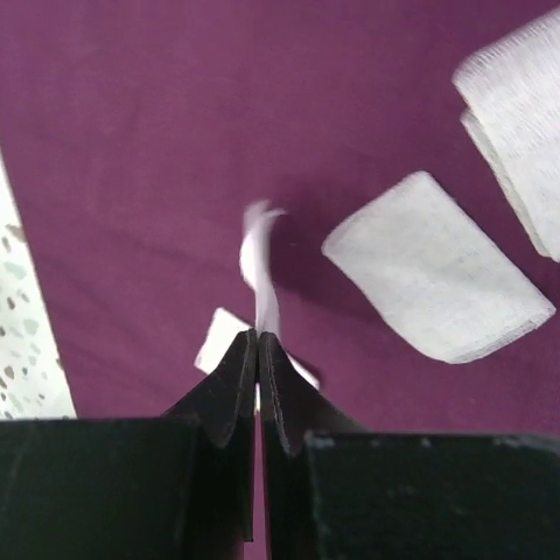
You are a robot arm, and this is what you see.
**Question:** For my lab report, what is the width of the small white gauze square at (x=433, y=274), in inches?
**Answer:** 2.8 inches.

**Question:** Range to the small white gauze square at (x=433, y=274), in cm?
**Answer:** 16.6 centimeters.

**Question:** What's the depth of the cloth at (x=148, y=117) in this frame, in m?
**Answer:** 0.200 meters.

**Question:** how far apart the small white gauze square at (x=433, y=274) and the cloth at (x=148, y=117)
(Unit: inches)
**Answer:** 5.4 inches.

